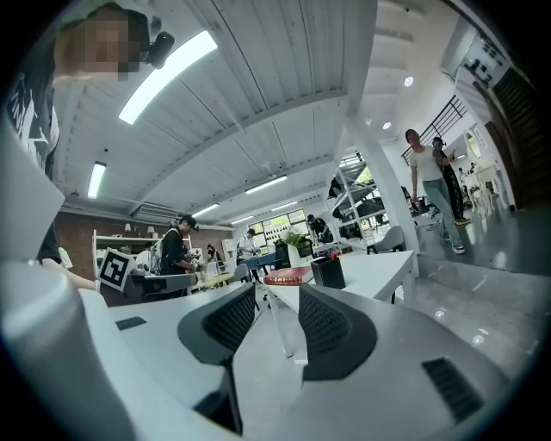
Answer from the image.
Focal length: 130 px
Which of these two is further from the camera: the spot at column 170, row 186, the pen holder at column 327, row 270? spot at column 170, row 186
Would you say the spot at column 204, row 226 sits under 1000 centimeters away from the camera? yes
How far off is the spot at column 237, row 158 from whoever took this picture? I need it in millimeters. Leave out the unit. 2548
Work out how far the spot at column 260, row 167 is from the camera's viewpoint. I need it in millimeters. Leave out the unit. 3101
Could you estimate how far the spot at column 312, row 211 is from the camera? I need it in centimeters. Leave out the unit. 443.4
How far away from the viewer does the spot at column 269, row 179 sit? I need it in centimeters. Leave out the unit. 351.6
